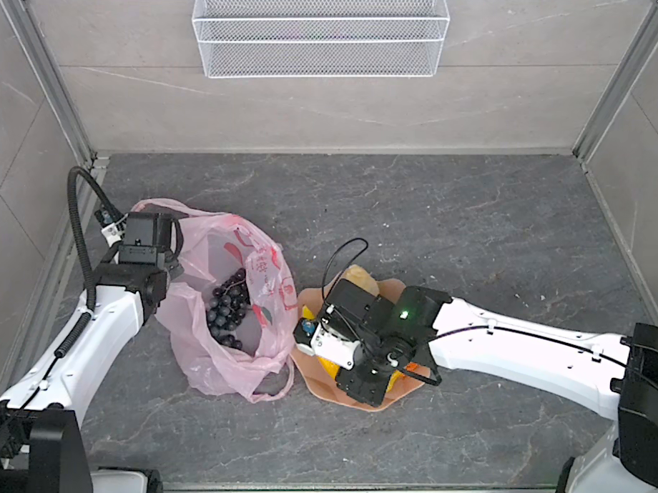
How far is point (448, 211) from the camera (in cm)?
112.6
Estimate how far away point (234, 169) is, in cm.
120.3
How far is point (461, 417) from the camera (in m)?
0.852
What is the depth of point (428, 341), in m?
0.548
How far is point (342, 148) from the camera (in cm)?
127.2
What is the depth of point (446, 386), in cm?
88.2
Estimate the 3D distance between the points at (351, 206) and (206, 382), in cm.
48.1
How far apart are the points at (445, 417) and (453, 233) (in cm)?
37.9
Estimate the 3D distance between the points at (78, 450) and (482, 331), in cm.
38.9
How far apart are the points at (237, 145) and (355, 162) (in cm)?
28.9
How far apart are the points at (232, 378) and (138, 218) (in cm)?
30.1
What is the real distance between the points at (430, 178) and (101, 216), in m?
0.726
